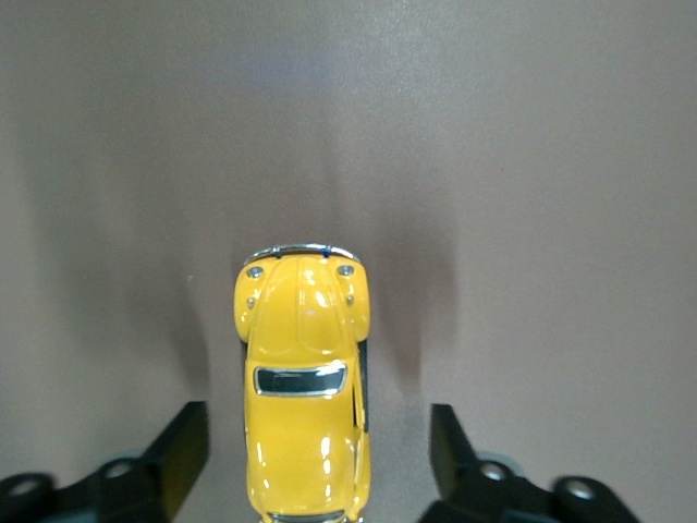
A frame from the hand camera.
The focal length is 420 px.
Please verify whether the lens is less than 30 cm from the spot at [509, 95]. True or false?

True

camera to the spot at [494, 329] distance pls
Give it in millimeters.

165 mm

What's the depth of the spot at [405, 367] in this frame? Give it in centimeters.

16.5 cm

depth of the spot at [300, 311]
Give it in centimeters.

13.1 cm

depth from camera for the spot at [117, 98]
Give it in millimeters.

146 mm

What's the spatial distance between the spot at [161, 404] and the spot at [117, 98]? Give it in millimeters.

113 mm

